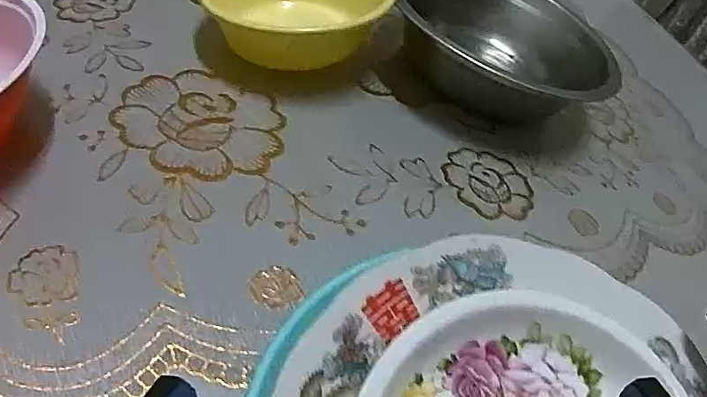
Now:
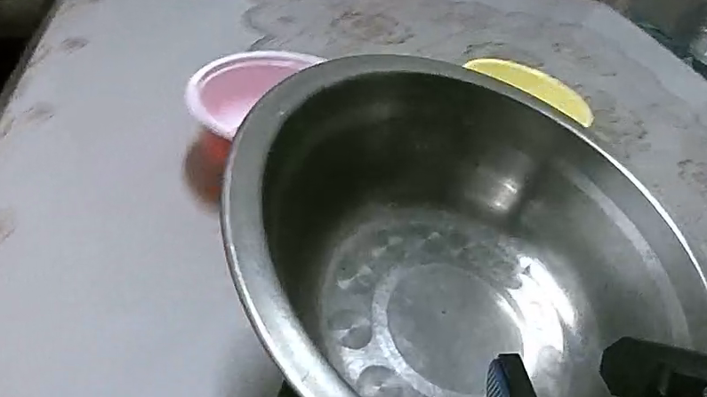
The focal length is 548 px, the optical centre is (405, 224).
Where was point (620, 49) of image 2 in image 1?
out of view
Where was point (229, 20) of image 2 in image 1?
out of view
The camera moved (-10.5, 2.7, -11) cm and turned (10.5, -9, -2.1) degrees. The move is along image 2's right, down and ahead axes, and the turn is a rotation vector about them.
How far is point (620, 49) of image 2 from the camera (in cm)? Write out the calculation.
In image 1: out of view, so can't triangulate
Depth by eye ≈ 79.6 cm
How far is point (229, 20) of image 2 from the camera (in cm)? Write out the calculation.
In image 1: out of view, so can't triangulate
Depth by eye ≈ 50.7 cm
